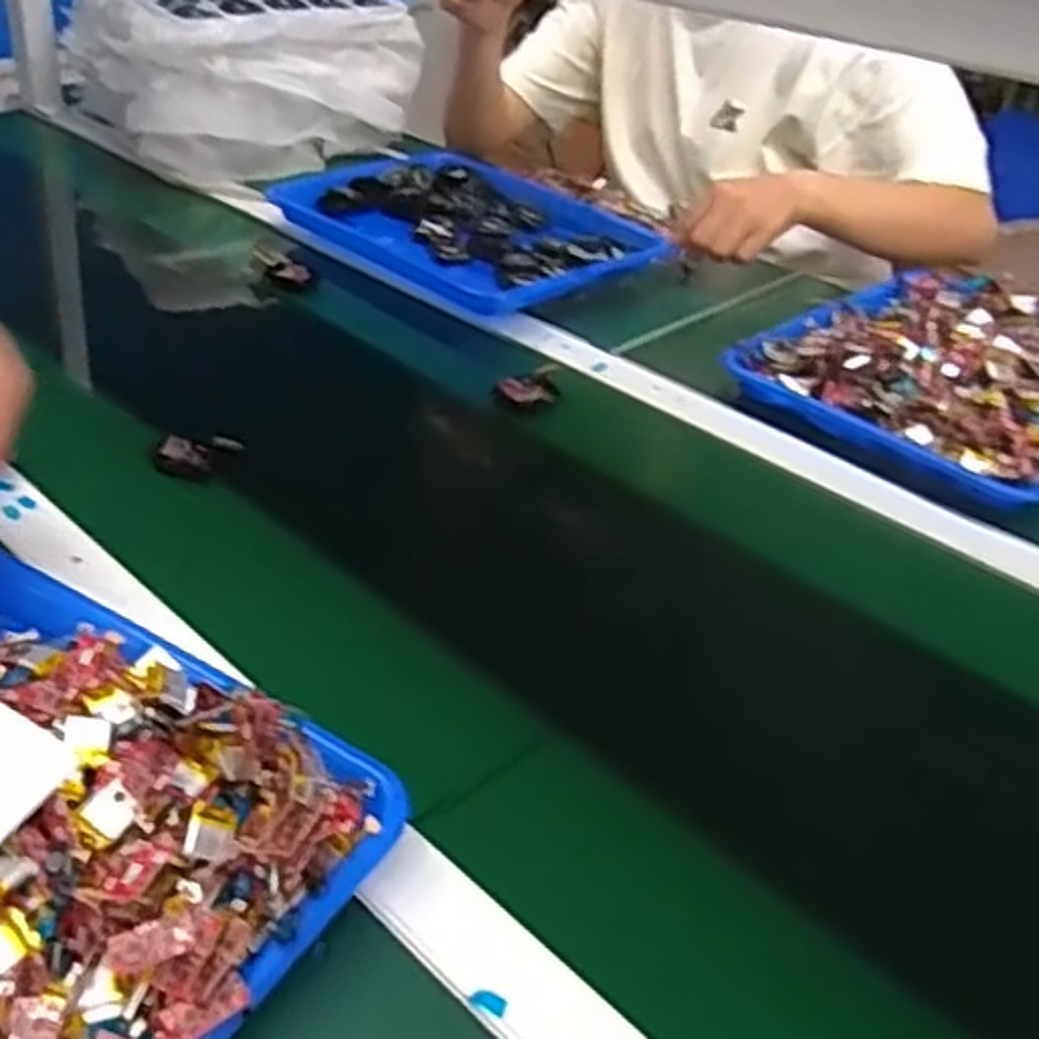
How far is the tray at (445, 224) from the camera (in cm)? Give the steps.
Endpoints: (267, 190), (672, 253)
Actual size ~ 39.3 cm
Size in the image = sqrt((672 - 267)**2 + (253 - 190)**2) = 410 px
Focal length ~ 1130 px
Distance = focal length * actual size / size in the image = 1130 * 39.3 / 410 = 108.3 cm
